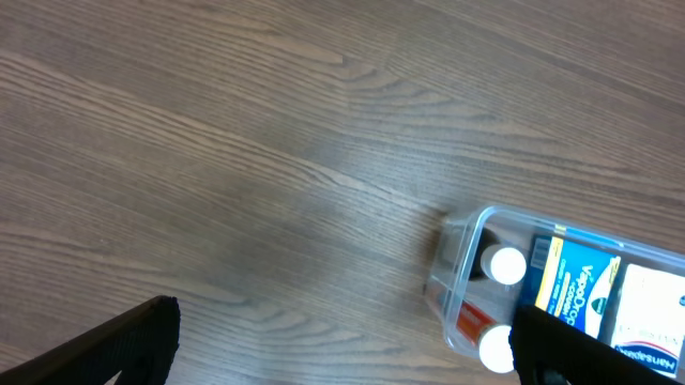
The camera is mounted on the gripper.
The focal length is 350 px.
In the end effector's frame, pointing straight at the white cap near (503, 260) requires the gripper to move down.
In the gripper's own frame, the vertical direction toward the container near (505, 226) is down.
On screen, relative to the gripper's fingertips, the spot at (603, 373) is lower.
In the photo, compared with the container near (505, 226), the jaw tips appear lower.
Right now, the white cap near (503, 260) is 22.2 cm from the gripper tips.
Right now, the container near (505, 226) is 35.5 cm from the gripper tips.
